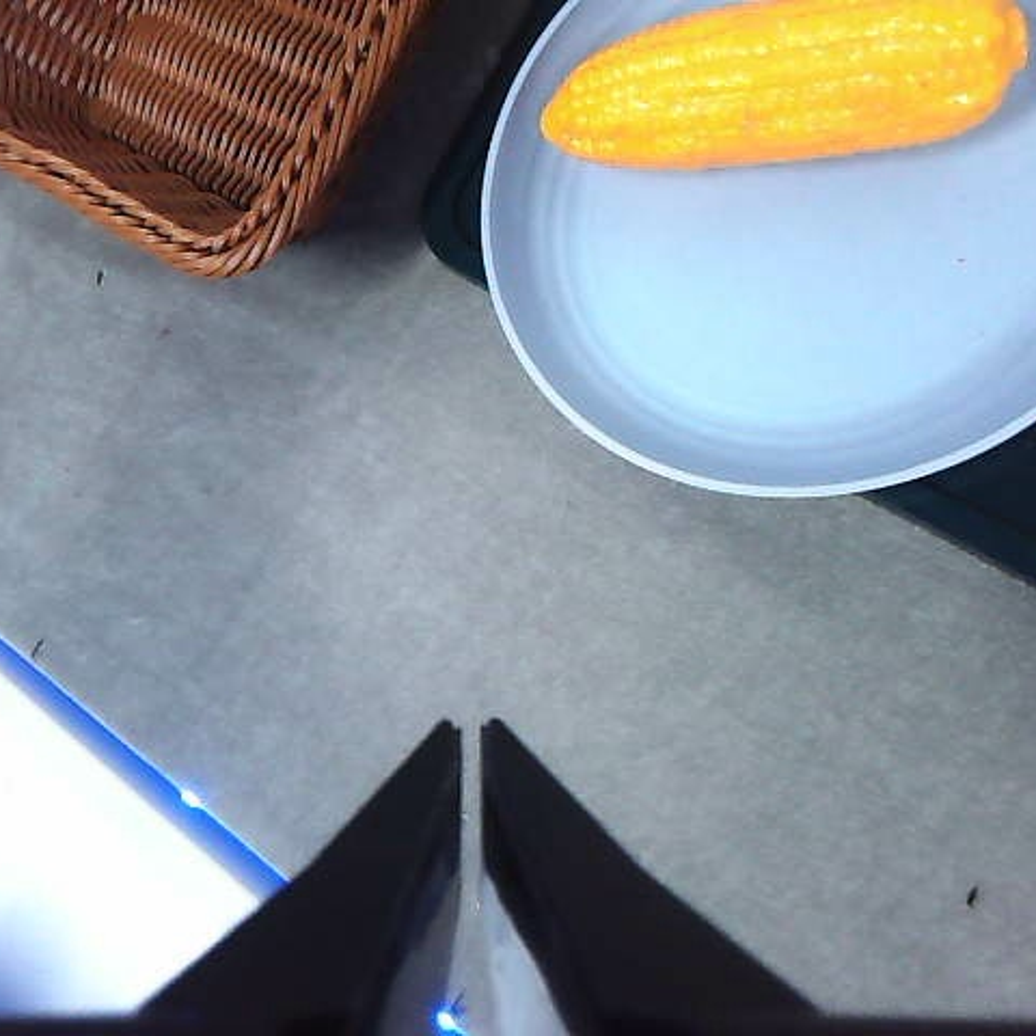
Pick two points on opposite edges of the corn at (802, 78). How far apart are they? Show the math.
Real size: about 13.7 cm
Edge pixels: (546, 104), (1025, 56)
Size in the image = sqrt((1025 - 546)^2 + (104 - 56)^2) = 481 px
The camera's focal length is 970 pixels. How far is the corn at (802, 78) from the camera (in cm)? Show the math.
Depth = focal length * real size / size in the image = 970 * 13.7 / 481 = 27.6 cm
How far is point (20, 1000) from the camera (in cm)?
38.1
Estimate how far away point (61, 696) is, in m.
0.397
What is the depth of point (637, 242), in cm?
33.1
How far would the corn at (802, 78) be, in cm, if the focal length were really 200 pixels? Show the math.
Depth = focal length * real size / size in the image = 200 * 13.7 / 481 = 5.7 cm
